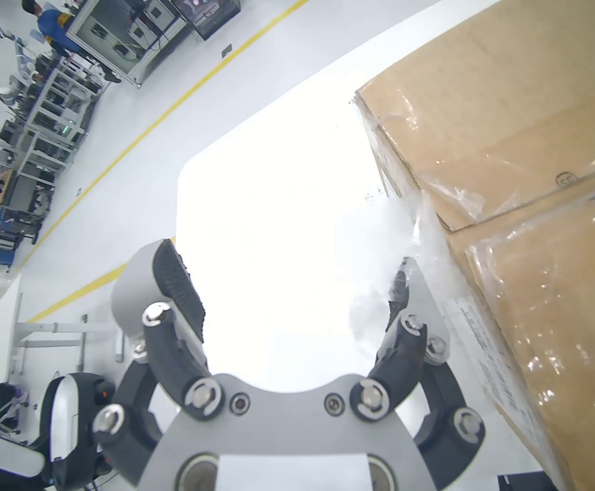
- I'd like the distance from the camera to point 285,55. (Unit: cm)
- 140.2 centimetres
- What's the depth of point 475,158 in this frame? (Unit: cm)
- 10.7 centimetres
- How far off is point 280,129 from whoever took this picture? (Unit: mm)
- 409 millimetres
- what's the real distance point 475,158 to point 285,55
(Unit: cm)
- 178.2 centimetres
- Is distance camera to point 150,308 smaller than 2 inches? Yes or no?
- no
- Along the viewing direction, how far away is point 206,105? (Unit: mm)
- 1718 millimetres
